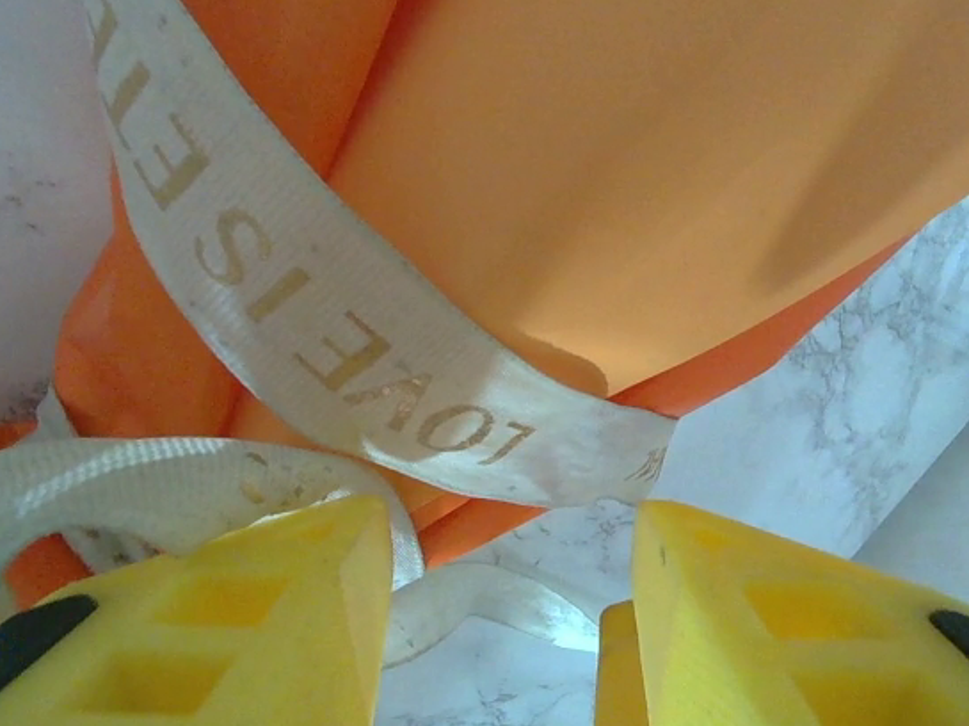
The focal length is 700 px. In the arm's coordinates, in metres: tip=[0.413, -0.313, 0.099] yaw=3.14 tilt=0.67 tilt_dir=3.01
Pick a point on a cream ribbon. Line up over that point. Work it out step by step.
Cream ribbon: pixel (299, 312)
Where the gripper would land: (499, 518)
Gap right in the image ~ -0.019 m
Gap up in the image ~ 0.038 m
Image right, in the arm's axes = (cos(yaw), sin(yaw)) = (cos(3.14), sin(3.14)) = (-1.000, 0.002)
Image up, in the arm's axes = (-sin(yaw), cos(yaw)) = (-0.002, -1.000)
Move = gap right * image right + gap up * image up = -0.019 * (-1.000, 0.002) + 0.038 * (-0.002, -1.000) = (0.019, -0.038) m
Goal = tip + move = (0.413, -0.313) + (0.019, -0.038) = (0.432, -0.351) m
Length of the move = sqrt(0.019**2 + (-0.038)**2) = 0.042 m
Already lined up (within 0.02 m)? 0.042 >= 0.02, so no
